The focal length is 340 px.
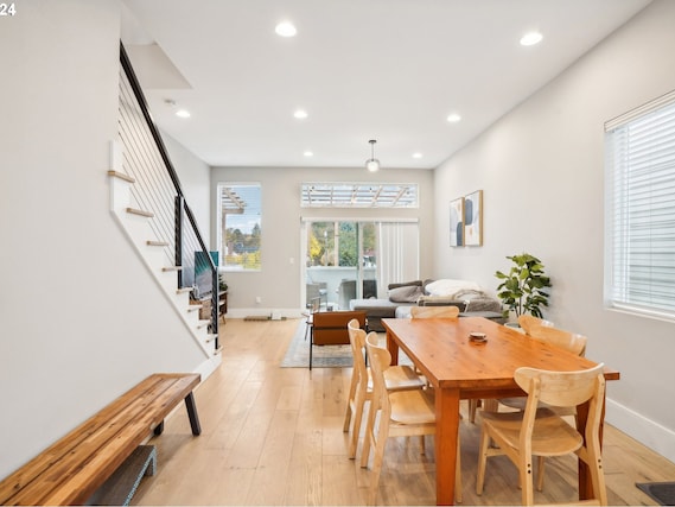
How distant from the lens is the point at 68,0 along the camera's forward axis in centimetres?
178

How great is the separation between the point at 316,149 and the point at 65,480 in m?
5.14

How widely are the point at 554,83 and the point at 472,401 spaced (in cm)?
305

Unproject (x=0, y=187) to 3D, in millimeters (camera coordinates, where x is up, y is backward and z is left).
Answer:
(261, -1367, 1323)

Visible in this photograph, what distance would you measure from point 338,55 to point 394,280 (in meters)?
4.80

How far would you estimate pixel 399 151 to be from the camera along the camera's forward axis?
19.1 feet

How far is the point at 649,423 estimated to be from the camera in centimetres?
229

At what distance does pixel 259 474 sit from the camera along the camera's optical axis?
6.71 feet

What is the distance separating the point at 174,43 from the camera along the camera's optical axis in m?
2.81

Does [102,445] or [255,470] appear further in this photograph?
[255,470]

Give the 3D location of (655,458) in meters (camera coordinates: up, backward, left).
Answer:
(-1.31, -2.16, -2.03)

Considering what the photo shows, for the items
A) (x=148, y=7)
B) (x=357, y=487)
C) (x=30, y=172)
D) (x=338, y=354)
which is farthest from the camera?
(x=338, y=354)

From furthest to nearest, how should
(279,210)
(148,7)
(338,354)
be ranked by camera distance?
(279,210), (338,354), (148,7)

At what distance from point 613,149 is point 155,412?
3.67 meters

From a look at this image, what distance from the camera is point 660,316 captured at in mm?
2255

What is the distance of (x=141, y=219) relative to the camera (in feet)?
7.92

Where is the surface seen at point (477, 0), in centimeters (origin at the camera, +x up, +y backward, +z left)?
(170, -229, -94)

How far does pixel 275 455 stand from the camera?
7.33 feet

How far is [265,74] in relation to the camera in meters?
3.30

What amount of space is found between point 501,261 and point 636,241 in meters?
1.89

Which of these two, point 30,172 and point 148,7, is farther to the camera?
point 148,7

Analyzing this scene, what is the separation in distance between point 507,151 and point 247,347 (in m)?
4.28

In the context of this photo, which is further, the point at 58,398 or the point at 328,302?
the point at 328,302
